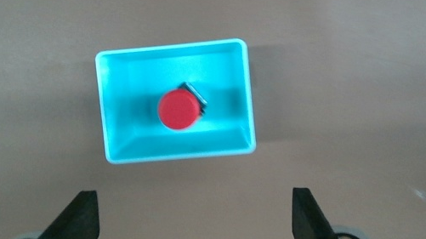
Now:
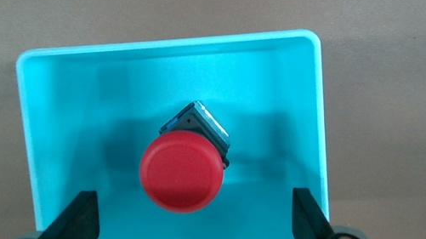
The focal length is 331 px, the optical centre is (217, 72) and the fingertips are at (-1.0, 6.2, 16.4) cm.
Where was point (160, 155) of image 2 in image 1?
[167, 100]
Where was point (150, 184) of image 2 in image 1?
[162, 115]
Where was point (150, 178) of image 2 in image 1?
[162, 112]
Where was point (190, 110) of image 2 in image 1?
[183, 85]
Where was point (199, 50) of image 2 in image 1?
[188, 52]
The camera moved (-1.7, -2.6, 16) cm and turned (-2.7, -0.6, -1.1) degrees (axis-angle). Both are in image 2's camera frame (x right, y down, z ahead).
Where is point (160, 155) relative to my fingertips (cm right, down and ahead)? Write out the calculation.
Match in image 1: (167, 100)
Lens distortion: small
Without the rotation = (167, 100) rotated by (2.7, 0.6, 1.1) degrees = (170, 83)
Parallax in y = 83 - 155 = -72 px
Pixels from centre = 83 - 72 = 11 px
Depth = (focal length * move down - pixels from centre * move ahead) / parallax = (331 * (-2.6) - 11 * 16) / (-72) = (-860.6 - 176) / (-72) = -1036.6 / (-72) = 14.4 cm
Right of the camera = (x - centre x) * depth / focal length = (160 - 217) * 14.4 / 331 = -2.5 cm
Down from the camera = (y - centre y) * depth / focal length = (155 - 72) * 14.4 / 331 = 3.6 cm
From the fingertips = (right, down, depth) - fingertips = (-2.5, 3.6, 14.4) - (-1.0, 6.2, 16.4) = (-1.5, -2.6, -2.0) cm
Would closing now pinch that exact spot? no
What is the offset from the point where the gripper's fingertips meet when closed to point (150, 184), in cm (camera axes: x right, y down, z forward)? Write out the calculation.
Match in image 1: (162, 115)
Lens distortion: small
Without the rotation = (162, 115) rotated by (2.7, 0.6, 1.1) degrees = (165, 98)
Parallax in y = 98 - 184 = -86 px
Pixels from centre = 98 - 72 = 26 px
Depth = (focal length * move down - pixels from centre * move ahead) / parallax = (331 * (-2.6) - 26 * 16) / (-86) = (-860.6 - 416) / (-86) = -1276.6 / (-86) = 14.8 cm
Right of the camera = (x - centre x) * depth / focal length = (150 - 217) * 14.8 / 331 = -3.0 cm
Down from the camera = (y - centre y) * depth / focal length = (184 - 72) * 14.8 / 331 = 5.0 cm
From the fingertips = (right, down, depth) - fingertips = (-3.0, 5.0, 14.8) - (-1.0, 6.2, 16.4) = (-2.0, -1.2, -1.6) cm
Would closing now pinch that exact spot? maybe
